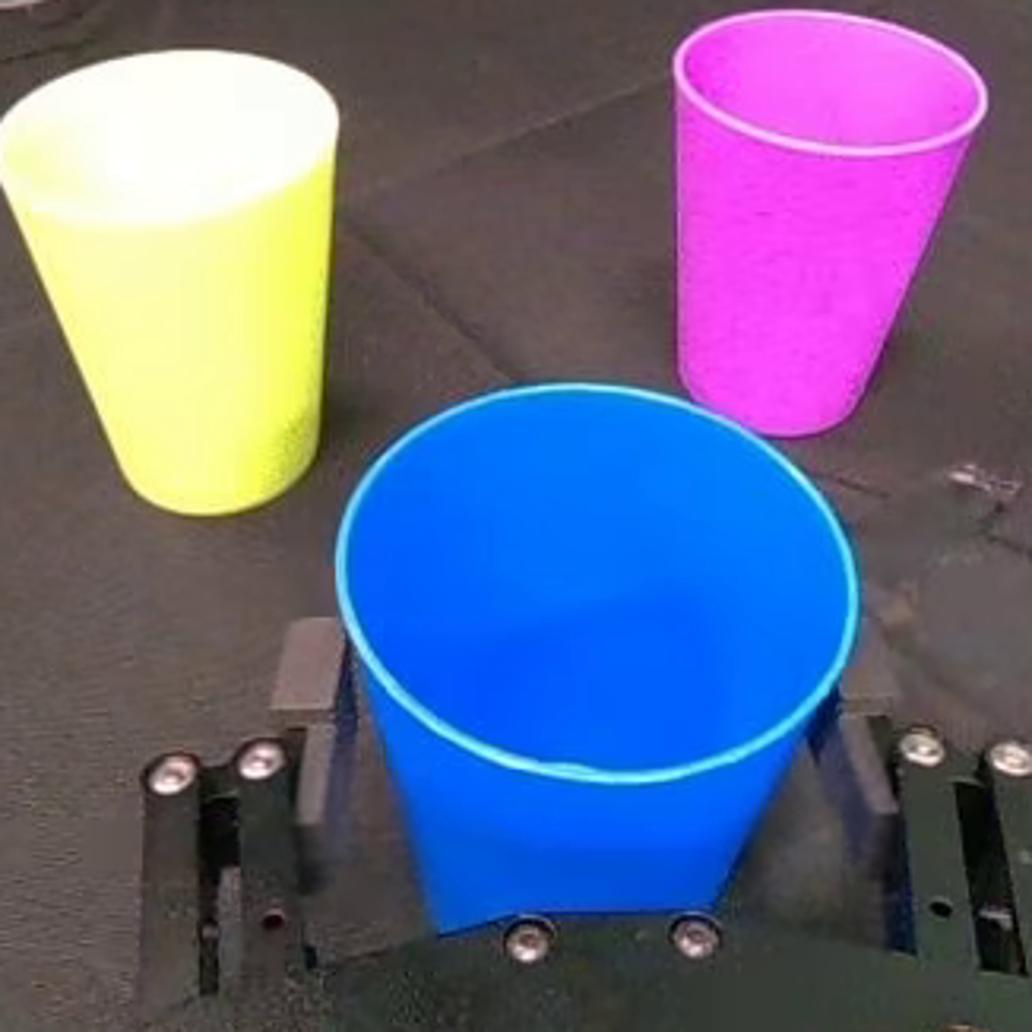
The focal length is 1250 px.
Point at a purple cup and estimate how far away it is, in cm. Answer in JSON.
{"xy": [786, 83], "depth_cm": 29.1}
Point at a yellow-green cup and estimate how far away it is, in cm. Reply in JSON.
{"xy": [166, 178], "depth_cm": 26.4}
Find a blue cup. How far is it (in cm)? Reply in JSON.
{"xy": [603, 596], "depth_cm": 19.6}
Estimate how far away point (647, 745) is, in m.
0.207
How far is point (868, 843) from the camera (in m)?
0.151
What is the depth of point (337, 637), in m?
0.172
